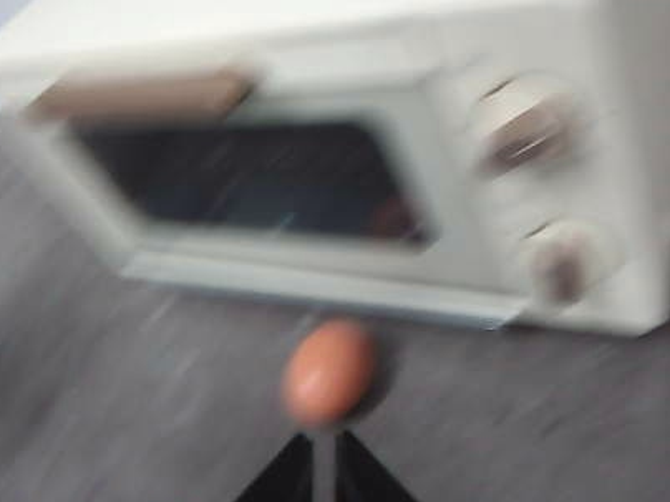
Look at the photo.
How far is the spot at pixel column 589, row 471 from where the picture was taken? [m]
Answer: 0.336
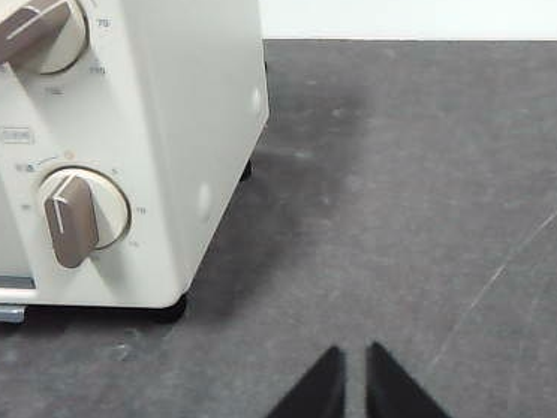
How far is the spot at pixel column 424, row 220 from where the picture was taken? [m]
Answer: 0.395
